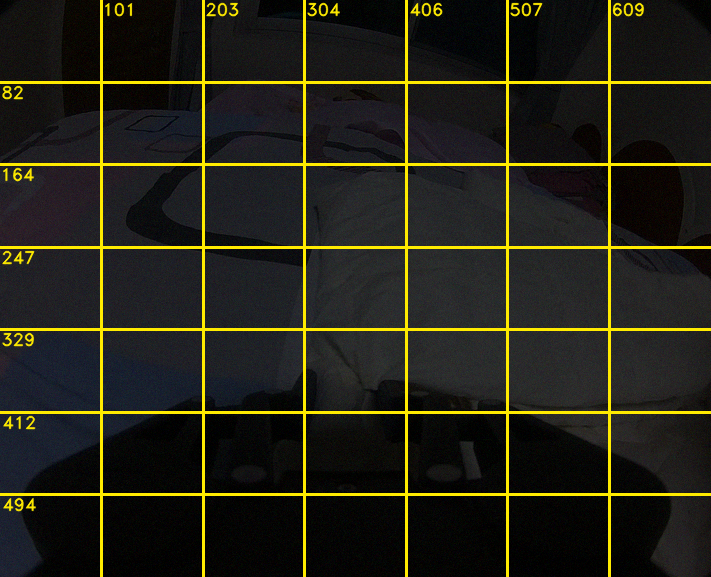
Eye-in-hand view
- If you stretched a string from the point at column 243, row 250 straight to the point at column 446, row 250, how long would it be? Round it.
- The distance is about 13 cm.
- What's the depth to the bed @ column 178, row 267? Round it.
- That's 19 cm.
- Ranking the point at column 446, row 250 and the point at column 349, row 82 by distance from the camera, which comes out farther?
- It's the point at column 349, row 82.
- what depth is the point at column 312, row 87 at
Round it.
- Depth: 143 cm.
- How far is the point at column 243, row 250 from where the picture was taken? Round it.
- The depth is 22 cm.
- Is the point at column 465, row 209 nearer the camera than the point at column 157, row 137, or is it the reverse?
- Should be the point at column 465, row 209.
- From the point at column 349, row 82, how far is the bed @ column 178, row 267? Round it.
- 165 cm or so.
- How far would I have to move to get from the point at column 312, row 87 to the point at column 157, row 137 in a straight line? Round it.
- About 142 cm.
